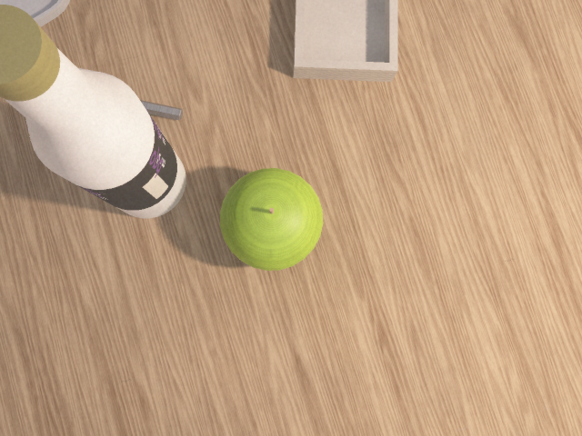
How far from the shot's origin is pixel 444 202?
16.76 inches

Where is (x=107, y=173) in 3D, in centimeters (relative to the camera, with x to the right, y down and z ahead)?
(-9.4, -2.3, 27.7)

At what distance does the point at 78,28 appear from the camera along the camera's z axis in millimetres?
435

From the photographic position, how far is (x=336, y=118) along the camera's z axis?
43.2 centimetres

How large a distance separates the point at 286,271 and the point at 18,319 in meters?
0.203

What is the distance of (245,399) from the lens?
399mm

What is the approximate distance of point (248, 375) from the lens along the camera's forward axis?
0.402 metres

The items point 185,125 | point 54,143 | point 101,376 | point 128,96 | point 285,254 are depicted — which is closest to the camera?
point 54,143

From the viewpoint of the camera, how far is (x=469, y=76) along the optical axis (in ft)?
1.448

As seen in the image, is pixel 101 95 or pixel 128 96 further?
pixel 128 96

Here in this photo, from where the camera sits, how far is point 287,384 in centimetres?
40.2

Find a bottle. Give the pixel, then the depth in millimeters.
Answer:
(86,123), 245 millimeters

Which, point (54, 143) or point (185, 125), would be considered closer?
point (54, 143)

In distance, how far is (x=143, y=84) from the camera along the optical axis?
431 mm

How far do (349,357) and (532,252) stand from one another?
0.165m

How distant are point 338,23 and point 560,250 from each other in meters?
0.253

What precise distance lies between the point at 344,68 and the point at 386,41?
1.91 inches

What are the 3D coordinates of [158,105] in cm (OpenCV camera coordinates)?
(-10.3, -8.7, 42.0)
